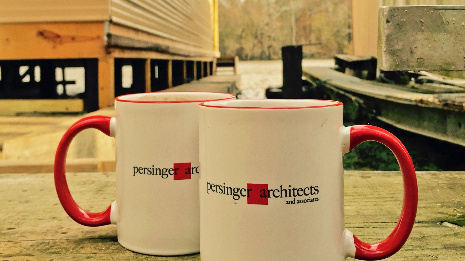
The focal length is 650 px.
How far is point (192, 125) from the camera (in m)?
0.41
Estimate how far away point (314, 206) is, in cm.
36.6
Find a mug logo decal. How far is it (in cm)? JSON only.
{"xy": [266, 193], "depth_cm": 36.0}
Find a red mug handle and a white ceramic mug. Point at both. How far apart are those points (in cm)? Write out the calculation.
Red mug handle: pixel (408, 193), depth ≈ 37.3 cm
White ceramic mug: pixel (286, 183), depth ≈ 35.9 cm
Offset across the image ≈ 7.1 cm
Depth offset = 37.3 − 35.9 = 1.4 cm
Distance = √(offset across the image² + depth offset²) = √(7.1² + 1.4²) = 7.2 cm
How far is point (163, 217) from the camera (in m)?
0.42
